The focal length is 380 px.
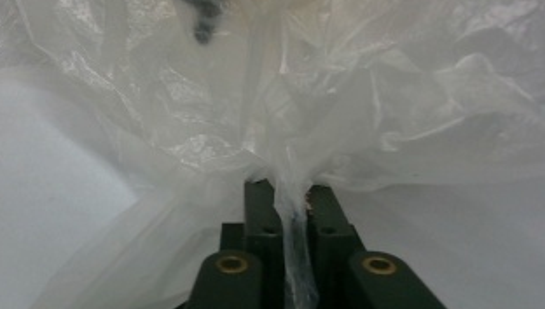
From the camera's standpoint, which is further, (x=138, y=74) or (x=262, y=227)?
(x=138, y=74)

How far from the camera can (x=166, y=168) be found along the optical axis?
130mm

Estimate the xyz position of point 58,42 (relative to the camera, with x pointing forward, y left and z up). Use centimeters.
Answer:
(15.7, 9.1, 4.8)

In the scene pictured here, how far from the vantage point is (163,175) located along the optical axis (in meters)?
0.130

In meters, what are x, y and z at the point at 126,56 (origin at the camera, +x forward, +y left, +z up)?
(0.158, 0.062, 0.041)

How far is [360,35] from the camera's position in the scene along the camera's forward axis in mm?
147

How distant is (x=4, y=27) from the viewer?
155 millimetres

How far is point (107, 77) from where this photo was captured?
15.6cm

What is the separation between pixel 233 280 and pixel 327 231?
26 mm

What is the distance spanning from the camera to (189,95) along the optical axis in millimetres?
147

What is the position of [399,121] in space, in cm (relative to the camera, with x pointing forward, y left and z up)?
(13.6, -4.4, 1.1)

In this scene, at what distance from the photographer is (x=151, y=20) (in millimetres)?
157

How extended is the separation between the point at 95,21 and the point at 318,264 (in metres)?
0.141

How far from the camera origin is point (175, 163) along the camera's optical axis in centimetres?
13.0

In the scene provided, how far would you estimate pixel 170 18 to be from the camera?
0.507 ft

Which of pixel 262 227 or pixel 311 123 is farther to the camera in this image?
pixel 311 123

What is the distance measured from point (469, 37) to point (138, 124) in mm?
132

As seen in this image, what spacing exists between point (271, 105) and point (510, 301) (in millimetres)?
108

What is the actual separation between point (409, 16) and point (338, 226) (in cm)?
10.6

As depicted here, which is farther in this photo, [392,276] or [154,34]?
[154,34]

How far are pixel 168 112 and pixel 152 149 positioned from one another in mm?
18
